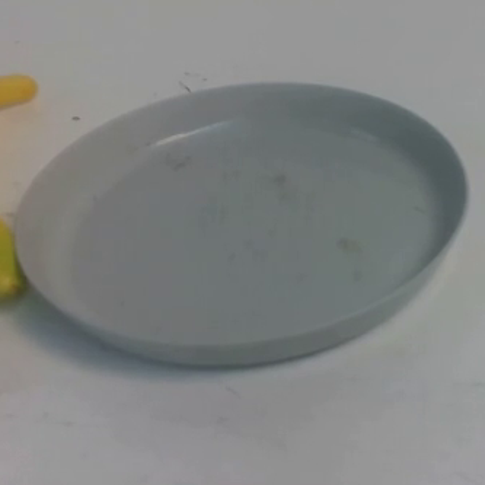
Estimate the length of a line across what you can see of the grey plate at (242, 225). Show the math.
Real span: about 19.3 cm
Edge pixels: (20, 259), (467, 192)
Span in the image = sqrt((467 - 20)^2 + (259 - 192)^2) = 452 px
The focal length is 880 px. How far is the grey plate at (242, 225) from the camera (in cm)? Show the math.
Depth = focal length * real span / span in the image = 880 * 19.3 / 452 = 37.6 cm
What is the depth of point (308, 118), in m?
0.458
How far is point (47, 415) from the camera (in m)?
0.319
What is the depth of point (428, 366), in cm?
33.1
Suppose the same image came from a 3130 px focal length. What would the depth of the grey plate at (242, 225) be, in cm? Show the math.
Depth = focal length * real span / span in the image = 3130 * 19.3 / 452 = 133.6 cm
